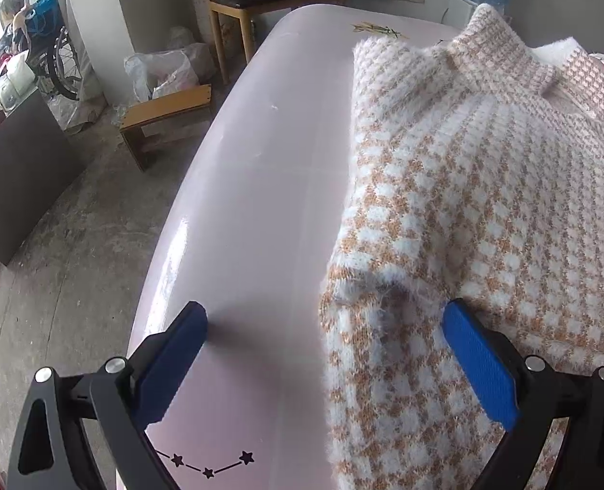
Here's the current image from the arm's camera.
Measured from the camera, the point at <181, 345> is 92mm away.
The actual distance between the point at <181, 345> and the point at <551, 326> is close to 146mm.
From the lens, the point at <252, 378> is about 108mm away.
